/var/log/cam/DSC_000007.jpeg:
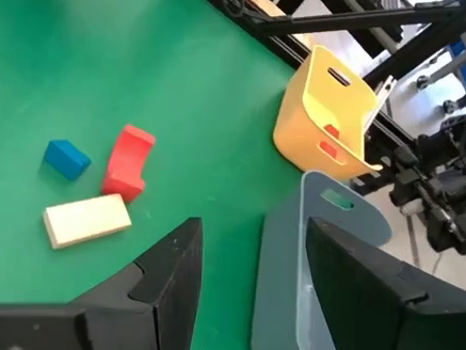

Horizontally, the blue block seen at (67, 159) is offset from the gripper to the left.
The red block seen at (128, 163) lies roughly 0.22 meters from the fingertips.
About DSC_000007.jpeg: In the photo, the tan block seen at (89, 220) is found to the left of the gripper.
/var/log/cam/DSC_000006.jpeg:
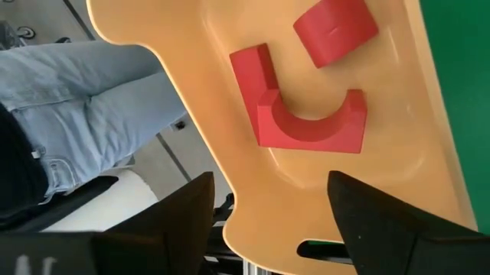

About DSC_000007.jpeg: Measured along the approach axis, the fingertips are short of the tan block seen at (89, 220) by 0.14 meters.
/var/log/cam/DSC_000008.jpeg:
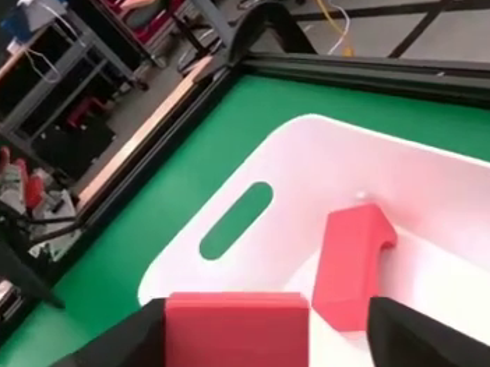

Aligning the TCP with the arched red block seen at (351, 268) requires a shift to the right.
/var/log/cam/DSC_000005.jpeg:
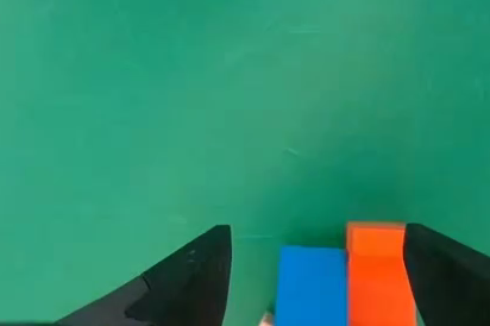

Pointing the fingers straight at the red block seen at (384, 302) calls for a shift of 0.03 meters to the right and 0.05 meters down.
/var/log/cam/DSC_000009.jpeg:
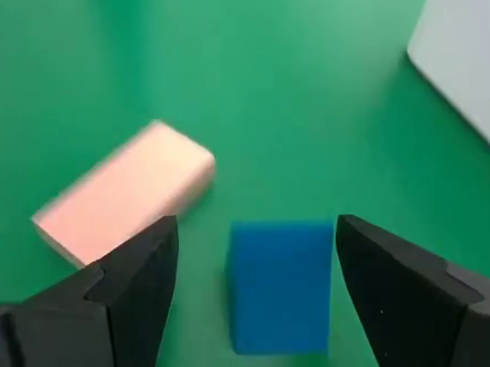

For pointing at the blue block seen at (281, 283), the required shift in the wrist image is down.
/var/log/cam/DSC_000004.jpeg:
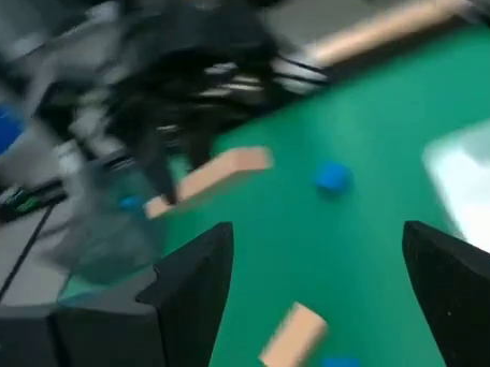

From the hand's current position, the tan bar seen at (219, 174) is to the left.
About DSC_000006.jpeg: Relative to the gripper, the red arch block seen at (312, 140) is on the right.
